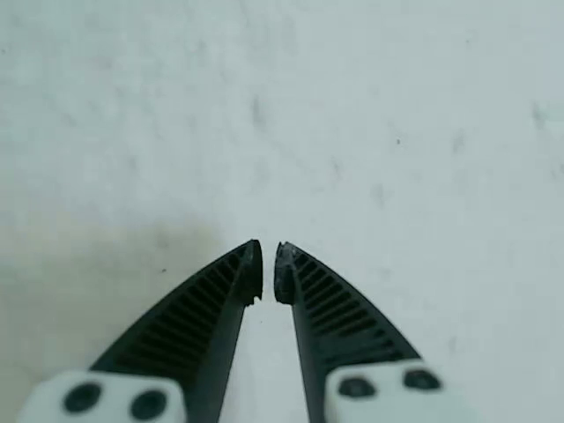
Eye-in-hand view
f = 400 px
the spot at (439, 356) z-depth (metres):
0.179
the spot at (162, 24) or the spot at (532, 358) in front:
spot at (162, 24)
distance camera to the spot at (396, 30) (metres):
0.192
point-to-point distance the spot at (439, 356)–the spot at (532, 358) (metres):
0.058
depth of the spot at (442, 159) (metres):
0.193
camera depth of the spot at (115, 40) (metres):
0.146
